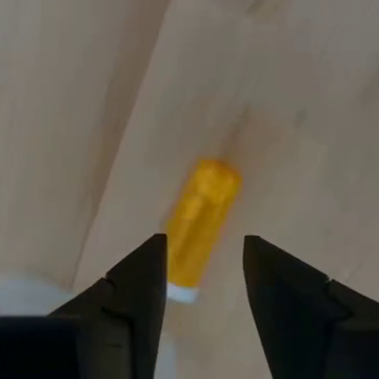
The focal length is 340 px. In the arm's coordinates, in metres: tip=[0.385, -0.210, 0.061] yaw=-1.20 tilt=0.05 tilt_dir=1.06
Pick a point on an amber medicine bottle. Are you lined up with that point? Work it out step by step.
Amber medicine bottle: at (202, 215)
Spot straight below the gripper: (203, 195)
Offset right in the image ≈ 0.000 m
Offset up in the image ≈ -0.011 m
Image right, in the arm's axes = (cos(yaw), sin(yaw)) = (cos(-1.20), sin(-1.20)) = (0.362, -0.932)
Image up, in the arm's axes = (-sin(yaw), cos(yaw)) = (0.932, 0.362)
Move = offset right × image right + offset up × image up = 0.000 × (0.362, -0.932) + (-0.011) × (0.932, 0.362) = (-0.010, -0.004) m
Target = tip + move = (0.385, -0.210) + (-0.010, -0.004) = (0.375, -0.214) m
Length of the move = √((-0.010)² + (-0.004)²) = 0.011 m
Lined up (within 0.02 m)? 0.011 < 0.02, so yes
